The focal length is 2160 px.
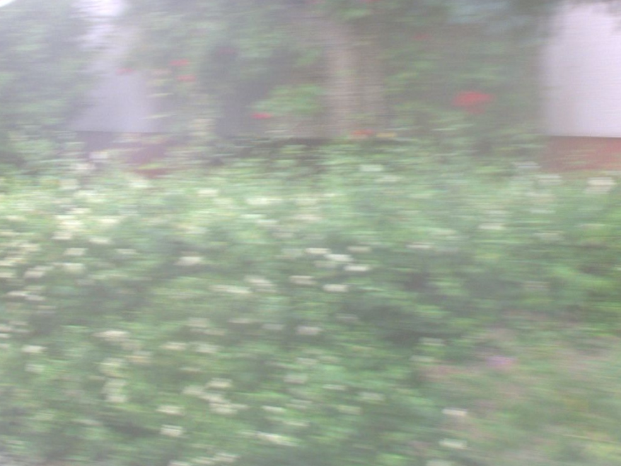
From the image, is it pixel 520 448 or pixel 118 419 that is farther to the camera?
pixel 118 419

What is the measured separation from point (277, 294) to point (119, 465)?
1780mm

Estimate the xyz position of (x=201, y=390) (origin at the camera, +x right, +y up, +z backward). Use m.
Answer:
(-0.46, -0.66, -9.12)

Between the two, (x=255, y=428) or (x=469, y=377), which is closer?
(x=469, y=377)

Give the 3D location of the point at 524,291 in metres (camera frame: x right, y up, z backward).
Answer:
(0.75, -0.20, -7.55)

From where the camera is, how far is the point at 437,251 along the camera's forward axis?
760 centimetres

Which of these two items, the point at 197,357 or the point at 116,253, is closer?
the point at 197,357

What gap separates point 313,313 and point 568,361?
1.26 metres

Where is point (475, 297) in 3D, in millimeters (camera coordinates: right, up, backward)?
(576, -225, -7588)

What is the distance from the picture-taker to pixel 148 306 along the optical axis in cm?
953

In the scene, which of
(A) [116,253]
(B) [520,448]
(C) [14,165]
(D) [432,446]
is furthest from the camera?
(C) [14,165]

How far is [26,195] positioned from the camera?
63.8ft

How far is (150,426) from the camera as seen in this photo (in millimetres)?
9176

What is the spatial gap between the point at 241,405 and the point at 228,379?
0.39 feet

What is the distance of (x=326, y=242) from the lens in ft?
26.4

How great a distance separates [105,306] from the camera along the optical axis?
9.68 meters

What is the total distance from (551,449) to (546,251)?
775 millimetres

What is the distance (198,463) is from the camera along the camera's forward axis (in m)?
8.95

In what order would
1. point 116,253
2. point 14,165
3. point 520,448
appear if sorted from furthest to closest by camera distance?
point 14,165
point 116,253
point 520,448

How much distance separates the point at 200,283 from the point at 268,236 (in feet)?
1.81

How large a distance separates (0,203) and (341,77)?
4.38 m

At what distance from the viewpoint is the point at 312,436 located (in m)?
8.12

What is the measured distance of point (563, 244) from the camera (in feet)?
24.8
